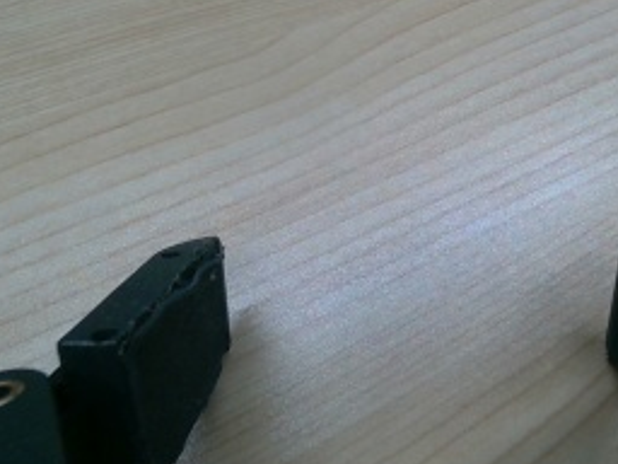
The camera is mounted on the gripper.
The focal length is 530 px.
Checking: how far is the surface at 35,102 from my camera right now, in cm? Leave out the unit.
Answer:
14.7
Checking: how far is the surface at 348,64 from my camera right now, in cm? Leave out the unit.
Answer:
14.3
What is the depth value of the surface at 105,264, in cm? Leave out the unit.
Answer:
12.0
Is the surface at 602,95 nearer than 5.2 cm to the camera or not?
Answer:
nope
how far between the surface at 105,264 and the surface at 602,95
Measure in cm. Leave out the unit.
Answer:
12.9
